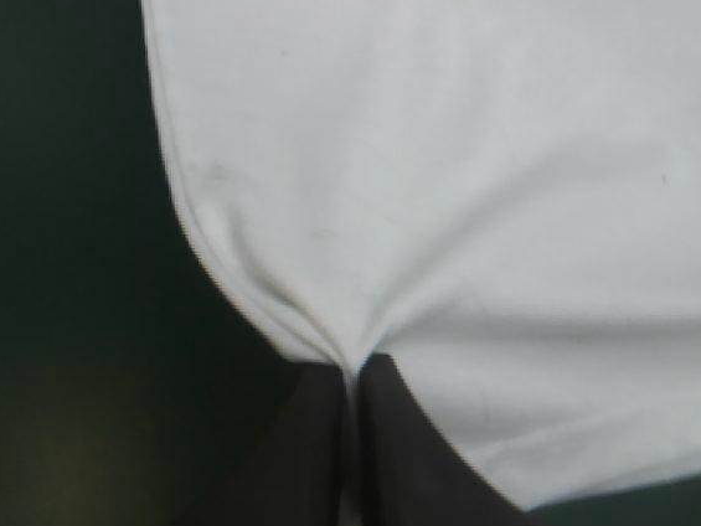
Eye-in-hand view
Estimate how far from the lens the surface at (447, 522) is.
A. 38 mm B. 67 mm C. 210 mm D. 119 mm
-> B. 67 mm
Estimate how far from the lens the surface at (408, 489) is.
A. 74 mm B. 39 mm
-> A. 74 mm
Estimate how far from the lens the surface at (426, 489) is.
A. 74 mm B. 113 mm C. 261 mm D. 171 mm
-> A. 74 mm
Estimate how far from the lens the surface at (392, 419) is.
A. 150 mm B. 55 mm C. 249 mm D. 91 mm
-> D. 91 mm
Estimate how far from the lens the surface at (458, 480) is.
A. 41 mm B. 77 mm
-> B. 77 mm
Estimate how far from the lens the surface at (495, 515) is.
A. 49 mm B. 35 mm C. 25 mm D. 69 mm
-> D. 69 mm
